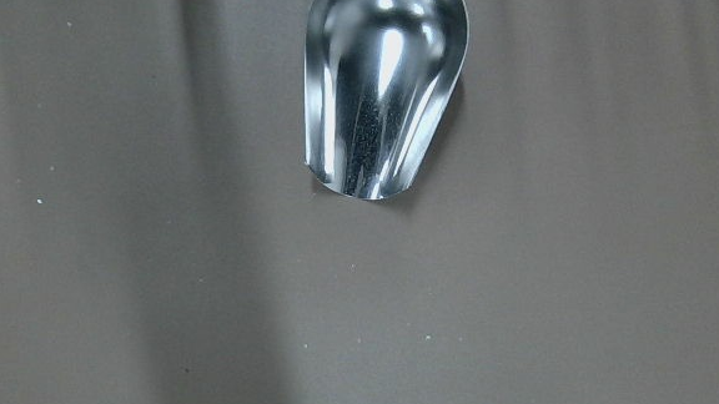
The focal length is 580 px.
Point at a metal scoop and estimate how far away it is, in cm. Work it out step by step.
Location: (388, 16)
Endpoints: (306, 74), (457, 78)
Apparent size = √((457 - 306)² + (78 - 74)²) = 151 px
Actual size ≈ 9.3 cm
Distance from the camera = focal length × actual size / apparent size = 580 × 9.3 / 151 = 35.7 cm
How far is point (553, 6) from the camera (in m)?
0.38
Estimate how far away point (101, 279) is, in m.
0.38
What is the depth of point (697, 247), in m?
0.38
